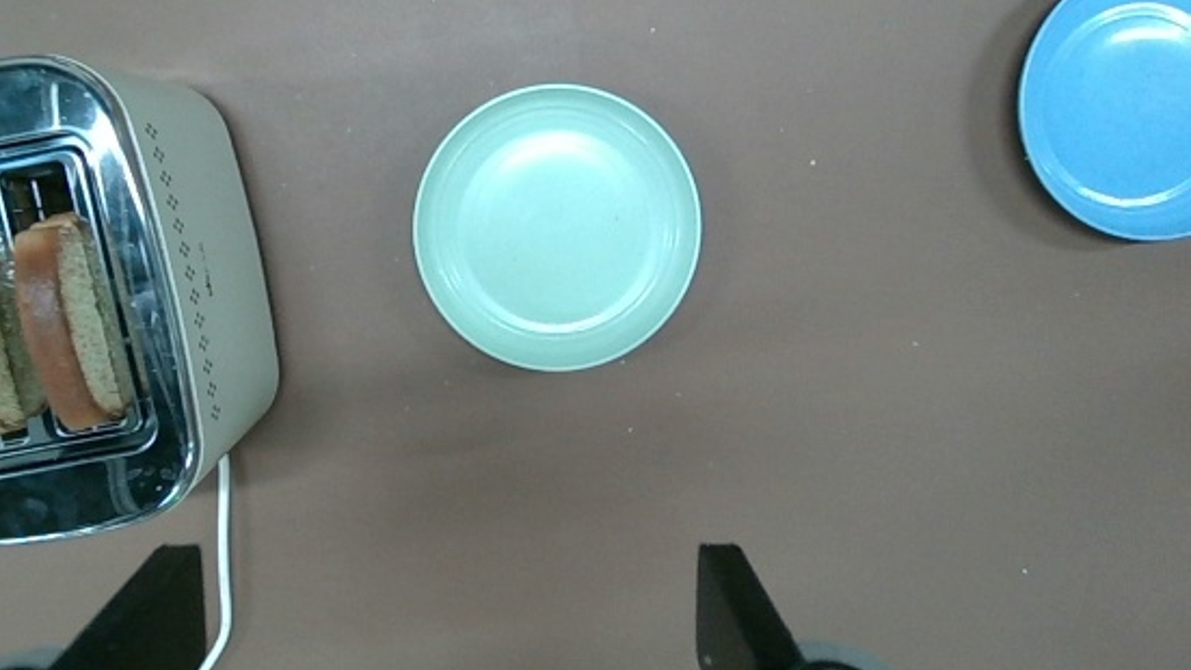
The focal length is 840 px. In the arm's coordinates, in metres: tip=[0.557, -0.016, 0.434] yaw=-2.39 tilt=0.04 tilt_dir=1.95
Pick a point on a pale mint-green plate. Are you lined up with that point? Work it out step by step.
Pale mint-green plate: pixel (558, 208)
Going straight down, the gripper lands at: (500, 257)
Offset right in the image ≈ 0.042 m
Offset up in the image ≈ 0.033 m
Image right, in the arm's axes = (cos(yaw), sin(yaw)) = (cos(-2.39), sin(-2.39)) = (-0.731, -0.683)
Image up, in the arm's axes = (-sin(yaw), cos(yaw)) = (0.683, -0.731)
Move = offset right · image right + offset up · image up = 0.042 · (-0.731, -0.683) + 0.033 · (0.683, -0.731) = (-0.008, -0.053) m
New position = tip + move = (0.557, -0.016) + (-0.008, -0.053) = (0.549, -0.069) m
Distance to move = √((-0.008)² + (-0.053)²) = 0.054 m
Lined up (within 0.02 m)? 0.054 ≥ 0.02, so no
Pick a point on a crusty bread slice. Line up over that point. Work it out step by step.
Crusty bread slice: pixel (59, 277)
Going straight down, the gripper lands at: (500, 257)
Offset right in the image ≈ -0.198 m
Offset up in the image ≈ 0.024 m (measured parallel to the ground, though from here the point appears below the landing spot)
Image right, in the arm's axes = (cos(yaw), sin(yaw)) = (cos(-2.39), sin(-2.39)) = (-0.731, -0.683)
Image up, in the arm's axes = (-sin(yaw), cos(yaw)) = (0.683, -0.731)
Move = offset right · image right + offset up · image up = -0.198 · (-0.731, -0.683) + 0.024 · (0.683, -0.731) = (0.161, 0.118) m
New position = tip + move = (0.557, -0.016) + (0.161, 0.118) = (0.718, 0.102) m
Distance to move = √(0.161² + 0.118²) = 0.200 m
Already lined up (within 0.02 m)? 0.200 ≥ 0.02, so no
